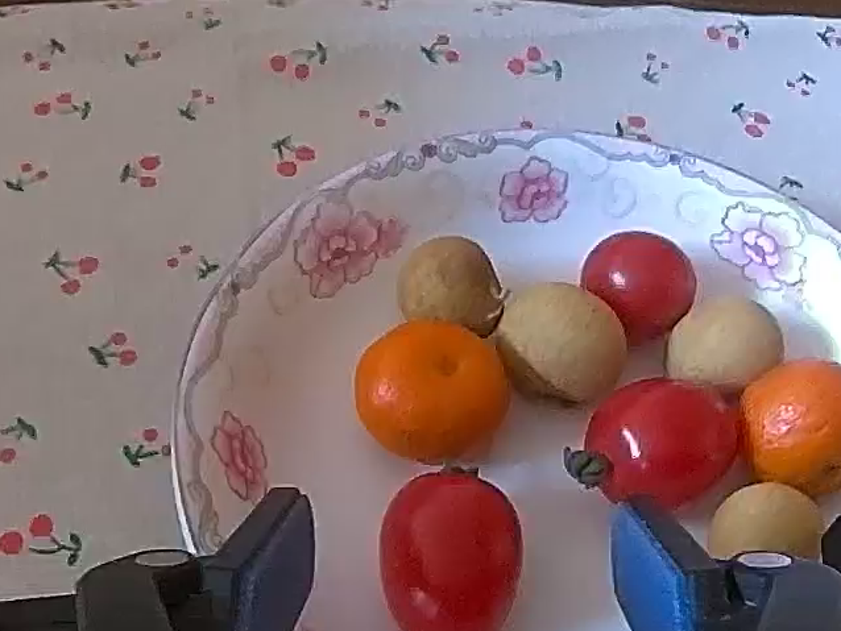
Picture this frame reflected across its horizontal center line. On which side of the tangerine at (431, 386), right or left, does the brown fruit at (563, 344) land?
A. left
B. right
B. right
Which way should the camera pan to bring the brown fruit at (563, 344) to the middle of the frame: right or left?
A. right
B. left
A. right
